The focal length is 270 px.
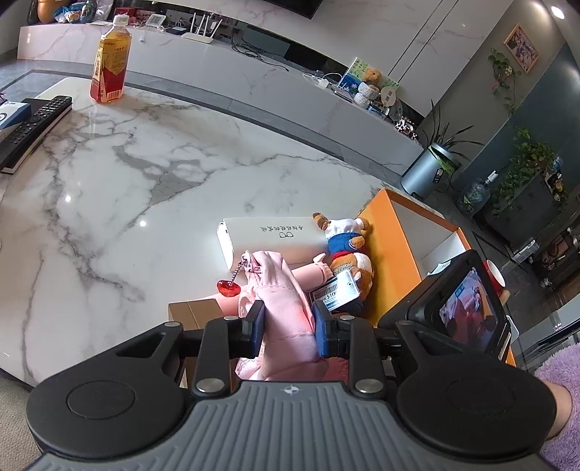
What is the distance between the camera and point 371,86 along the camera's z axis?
1.615 m

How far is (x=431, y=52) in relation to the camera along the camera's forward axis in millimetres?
1437

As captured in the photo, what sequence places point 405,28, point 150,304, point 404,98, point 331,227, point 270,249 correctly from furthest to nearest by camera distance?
point 404,98 > point 405,28 > point 331,227 > point 270,249 > point 150,304

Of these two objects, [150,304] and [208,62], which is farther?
[208,62]

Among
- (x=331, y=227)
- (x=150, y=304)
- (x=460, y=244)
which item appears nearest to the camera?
(x=150, y=304)

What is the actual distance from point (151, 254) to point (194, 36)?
1.678 m

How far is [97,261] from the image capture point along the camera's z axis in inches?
9.31

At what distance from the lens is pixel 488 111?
5.650ft

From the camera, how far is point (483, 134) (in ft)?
6.256

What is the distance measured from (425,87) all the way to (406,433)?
228.7 centimetres

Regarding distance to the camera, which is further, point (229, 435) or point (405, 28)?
point (405, 28)

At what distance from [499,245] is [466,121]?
5.301ft

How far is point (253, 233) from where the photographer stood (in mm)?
323

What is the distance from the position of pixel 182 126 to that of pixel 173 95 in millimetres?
1170

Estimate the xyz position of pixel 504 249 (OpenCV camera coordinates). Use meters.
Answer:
(2.696, 0.100, 2.626)

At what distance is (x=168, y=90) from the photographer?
1.318m

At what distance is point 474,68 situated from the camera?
146.5cm

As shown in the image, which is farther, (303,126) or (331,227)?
(303,126)

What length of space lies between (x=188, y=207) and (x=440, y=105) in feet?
7.373

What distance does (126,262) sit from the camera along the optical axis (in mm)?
253

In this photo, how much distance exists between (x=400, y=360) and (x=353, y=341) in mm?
19

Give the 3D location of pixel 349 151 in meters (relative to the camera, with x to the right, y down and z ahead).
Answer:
(0.418, -0.638, 1.821)

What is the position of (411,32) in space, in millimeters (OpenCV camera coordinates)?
(854, -1482, 1338)
